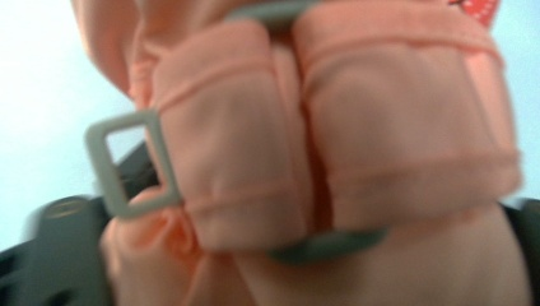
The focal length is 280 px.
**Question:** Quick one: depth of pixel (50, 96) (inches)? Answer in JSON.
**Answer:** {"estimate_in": 4.3}

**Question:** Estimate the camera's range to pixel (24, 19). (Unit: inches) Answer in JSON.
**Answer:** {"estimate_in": 4.6}

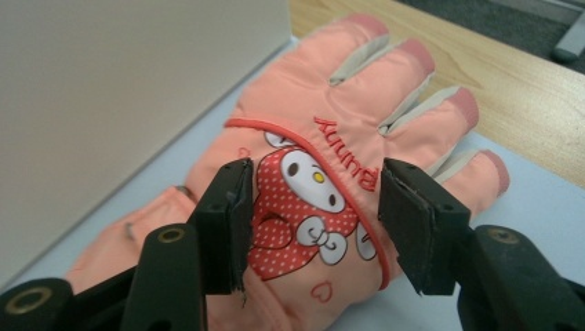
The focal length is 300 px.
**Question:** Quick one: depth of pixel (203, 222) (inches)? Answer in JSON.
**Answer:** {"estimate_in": 2.8}

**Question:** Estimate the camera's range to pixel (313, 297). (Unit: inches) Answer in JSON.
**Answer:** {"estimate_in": 3.8}

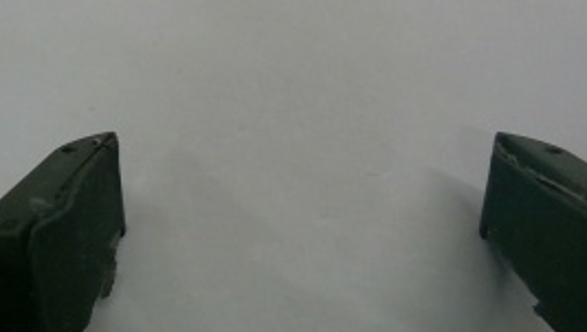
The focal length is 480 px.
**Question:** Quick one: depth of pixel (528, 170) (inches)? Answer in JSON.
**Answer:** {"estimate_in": 3.3}

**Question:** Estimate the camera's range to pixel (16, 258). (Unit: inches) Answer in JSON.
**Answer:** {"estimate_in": 2.4}

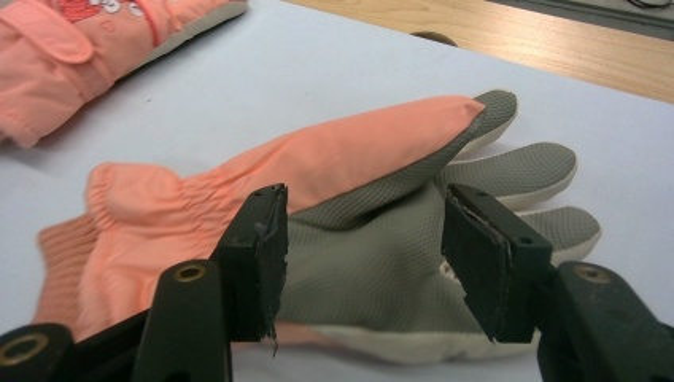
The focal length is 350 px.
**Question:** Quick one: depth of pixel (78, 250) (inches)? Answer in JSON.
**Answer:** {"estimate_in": 6.5}

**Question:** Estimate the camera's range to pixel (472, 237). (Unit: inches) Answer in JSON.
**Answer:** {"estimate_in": 3.2}

